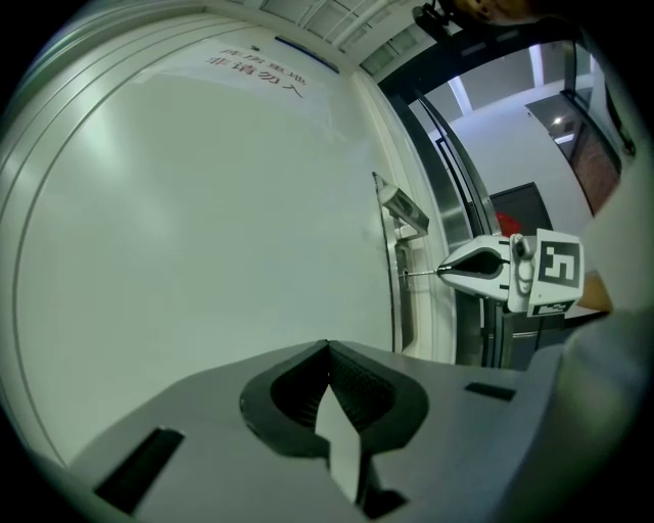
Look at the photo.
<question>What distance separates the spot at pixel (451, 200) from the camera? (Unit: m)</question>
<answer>Somewhere near 0.505 m.</answer>
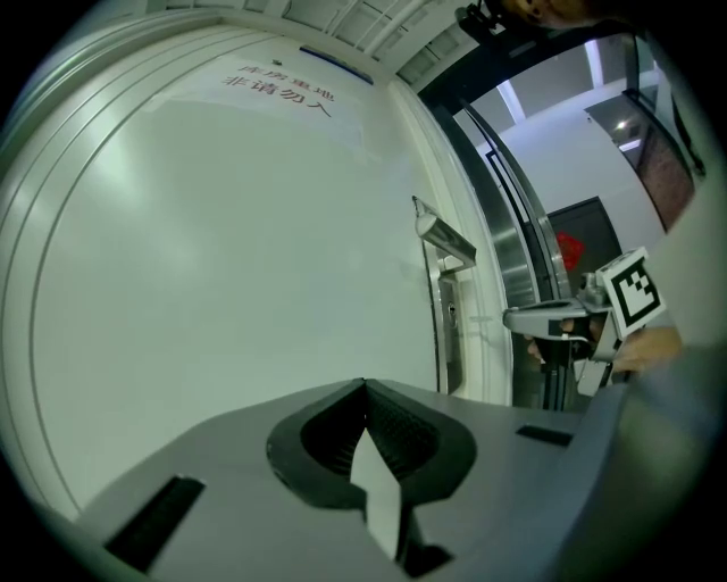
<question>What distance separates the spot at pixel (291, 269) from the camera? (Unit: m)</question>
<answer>Somewhere near 0.134 m.</answer>
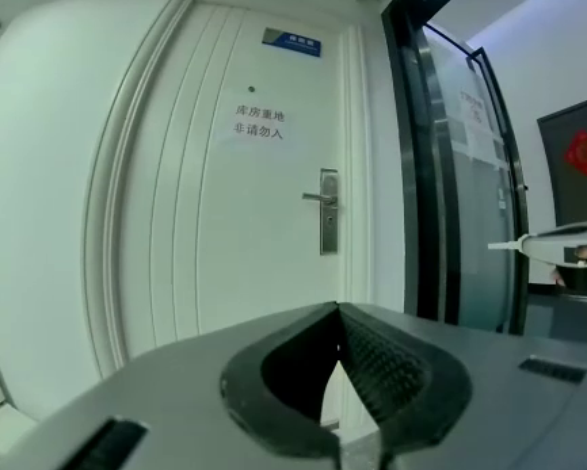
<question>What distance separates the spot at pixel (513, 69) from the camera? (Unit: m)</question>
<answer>Somewhere near 1.226 m.</answer>
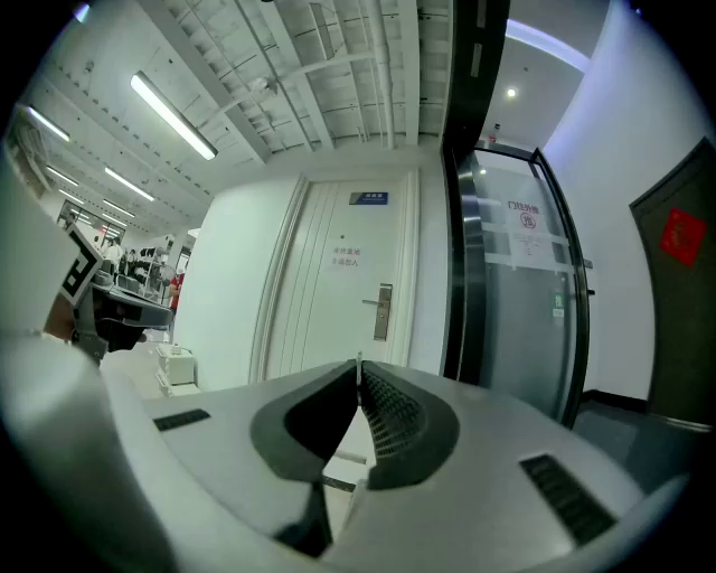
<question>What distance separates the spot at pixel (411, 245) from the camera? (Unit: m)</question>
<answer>Somewhere near 1.031 m.</answer>
